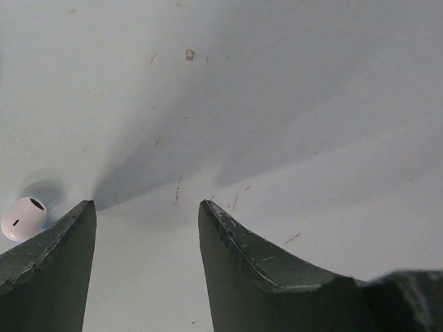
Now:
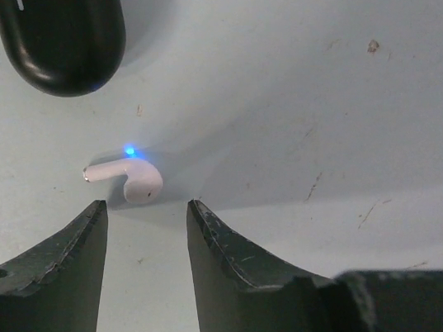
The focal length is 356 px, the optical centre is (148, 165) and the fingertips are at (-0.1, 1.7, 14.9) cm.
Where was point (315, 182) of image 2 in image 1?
[177, 184]
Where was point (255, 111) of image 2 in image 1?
[102, 131]
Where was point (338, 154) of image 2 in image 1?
[190, 155]
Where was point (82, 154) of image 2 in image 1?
out of view
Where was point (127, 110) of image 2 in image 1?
out of view
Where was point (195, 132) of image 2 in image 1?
[52, 161]
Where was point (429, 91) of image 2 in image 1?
[251, 84]
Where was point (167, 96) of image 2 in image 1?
[14, 133]
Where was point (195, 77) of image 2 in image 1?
[35, 111]
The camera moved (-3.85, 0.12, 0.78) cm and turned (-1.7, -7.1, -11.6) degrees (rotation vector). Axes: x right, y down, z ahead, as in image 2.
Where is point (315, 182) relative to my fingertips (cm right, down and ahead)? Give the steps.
Same point in image 1: (177, 184)
Lens distortion: small
Corrected for the turn = (177, 184) rotated by (1.7, 7.1, 11.6) degrees = (218, 184)
Disparity in x = 218 − 315 = -97 px
Pixels from centre = 218 − 148 = 70 px
Depth = (focal length × move right − pixels from centre × move ahead) ÷ disparity = (356 × (-3.85) − 70 × 0.78) ÷ (-97) = (-1370.6 − 54.6) ÷ (-97) = -1425.2 ÷ (-97) = 14.7 cm
Right of the camera = (x − centre x) × depth ÷ focal length = (315 − 148) × 14.7 ÷ 356 = 6.9 cm
Down from the camera = (y − centre y) × depth ÷ focal length = (182 − 165) × 14.7 ÷ 356 = 0.7 cm
Offset = (right, down, depth) − fingertips = (6.9, 0.7, 14.7) − (-0.1, 1.7, 14.9) = (7.0, -1.0, -0.2) cm
Between the fingers? no
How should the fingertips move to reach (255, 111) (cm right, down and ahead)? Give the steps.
Same point in image 1: (102, 131)
Lens distortion: small
Corrected for the turn = (102, 131) rotated by (1.7, 7.1, 11.6) degrees = (155, 117)
Disparity in x = 155 − 255 = -100 px
Pixels from centre = 155 − 148 = 7 px
Depth = (focal length × move right − pixels from centre × move ahead) ÷ disparity = (356 × (-3.85) − 7 × 0.78) ÷ (-100) = (-1370.6 − 5.46) ÷ (-100) = -1376.06 ÷ (-100) = 13.8 cm
Right of the camera = (x − centre x) × depth ÷ focal length = (255 − 148) × 13.8 ÷ 356 = 4.1 cm
Down from the camera = (y − centre y) × depth ÷ focal length = (111 − 165) × 13.8 ÷ 356 = -2.1 cm
Offset = (right, down, depth) − fingertips = (4.1, -2.1, 13.8) − (-0.1, 1.7, 14.9) = (4.2, -3.8, -1.1) cm
Between the fingers? no
